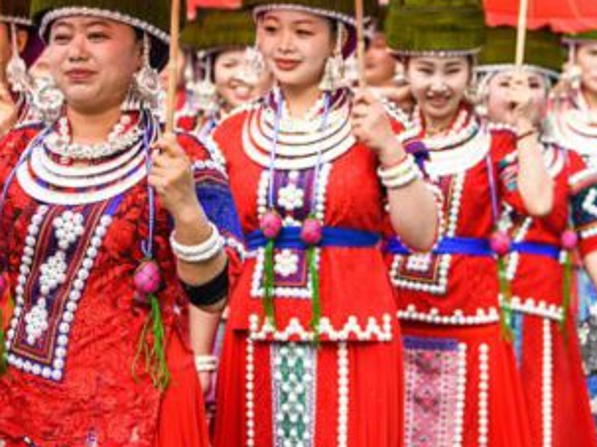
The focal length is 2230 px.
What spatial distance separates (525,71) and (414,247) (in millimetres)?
1840

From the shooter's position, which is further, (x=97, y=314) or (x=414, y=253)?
(x=414, y=253)

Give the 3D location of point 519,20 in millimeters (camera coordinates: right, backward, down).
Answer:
(765, -7702, -703)

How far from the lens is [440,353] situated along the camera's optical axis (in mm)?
7503

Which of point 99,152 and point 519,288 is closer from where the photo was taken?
point 99,152

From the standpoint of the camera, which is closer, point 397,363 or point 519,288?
point 397,363

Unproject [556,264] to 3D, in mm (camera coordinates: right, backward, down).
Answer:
(957, -8284, 153)

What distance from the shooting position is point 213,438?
675 centimetres

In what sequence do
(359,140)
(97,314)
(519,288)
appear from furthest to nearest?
1. (519,288)
2. (359,140)
3. (97,314)

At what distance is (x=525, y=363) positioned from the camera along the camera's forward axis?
26.9ft

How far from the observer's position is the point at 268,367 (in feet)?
21.7

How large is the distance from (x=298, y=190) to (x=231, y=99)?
3.02 metres

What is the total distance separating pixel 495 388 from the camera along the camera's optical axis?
7.49 m

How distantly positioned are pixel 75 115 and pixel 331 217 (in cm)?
131

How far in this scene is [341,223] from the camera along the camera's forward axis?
6505 mm

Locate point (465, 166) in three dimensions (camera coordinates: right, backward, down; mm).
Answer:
(561, -7462, -191)

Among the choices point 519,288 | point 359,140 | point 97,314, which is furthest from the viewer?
point 519,288

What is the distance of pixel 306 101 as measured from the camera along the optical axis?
662 cm

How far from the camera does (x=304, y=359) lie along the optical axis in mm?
6577

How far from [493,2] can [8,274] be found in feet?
10.9

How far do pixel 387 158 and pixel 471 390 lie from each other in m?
1.43

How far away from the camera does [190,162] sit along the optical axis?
516 cm

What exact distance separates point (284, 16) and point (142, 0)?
123 centimetres
